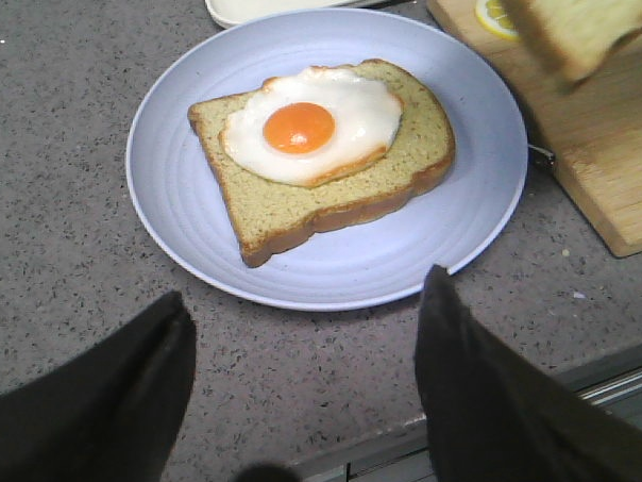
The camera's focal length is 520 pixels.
<question>am i right that the spot at pixel x=366, y=170 is further from camera than the spot at pixel x=503, y=42
Return a boolean.</question>
<answer>false</answer>
<question>What's the camera's distance to the spot at pixel x=136, y=248 (cm)?</question>
<answer>29.5cm</answer>
<question>i need the depth for the spot at pixel x=369, y=401
Use cm.</question>
<answer>24.5cm</answer>
